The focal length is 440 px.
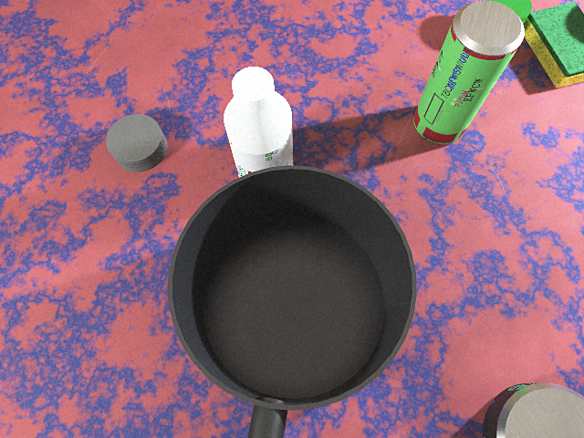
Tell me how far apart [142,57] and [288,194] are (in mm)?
258

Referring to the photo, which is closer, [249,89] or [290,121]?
[249,89]

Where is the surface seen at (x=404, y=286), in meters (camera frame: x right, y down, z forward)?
(0.081, 0.049, 0.320)

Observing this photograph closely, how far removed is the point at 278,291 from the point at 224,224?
7.7cm

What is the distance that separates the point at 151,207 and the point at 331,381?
230 mm

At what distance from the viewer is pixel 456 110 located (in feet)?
1.283

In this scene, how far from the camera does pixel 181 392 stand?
36.7cm

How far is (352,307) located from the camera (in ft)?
1.268

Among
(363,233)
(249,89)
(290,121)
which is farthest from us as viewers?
(363,233)

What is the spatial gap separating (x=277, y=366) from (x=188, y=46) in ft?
1.173

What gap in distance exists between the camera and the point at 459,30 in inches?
13.07

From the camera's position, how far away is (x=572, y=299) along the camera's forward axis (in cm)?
39.0

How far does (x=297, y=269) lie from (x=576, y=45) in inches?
14.63

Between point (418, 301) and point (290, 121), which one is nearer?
point (290, 121)

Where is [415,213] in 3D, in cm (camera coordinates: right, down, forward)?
(11.7, -0.5, 42.1)

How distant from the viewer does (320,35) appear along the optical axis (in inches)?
19.75

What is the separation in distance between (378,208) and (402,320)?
0.268 feet

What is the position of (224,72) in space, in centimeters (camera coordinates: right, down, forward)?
(-7.3, -16.0, 48.5)

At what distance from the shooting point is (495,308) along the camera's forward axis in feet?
1.273

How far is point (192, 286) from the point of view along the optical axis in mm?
357

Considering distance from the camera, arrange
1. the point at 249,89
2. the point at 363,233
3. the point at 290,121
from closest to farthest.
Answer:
the point at 249,89 < the point at 290,121 < the point at 363,233

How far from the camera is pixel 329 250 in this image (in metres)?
0.405
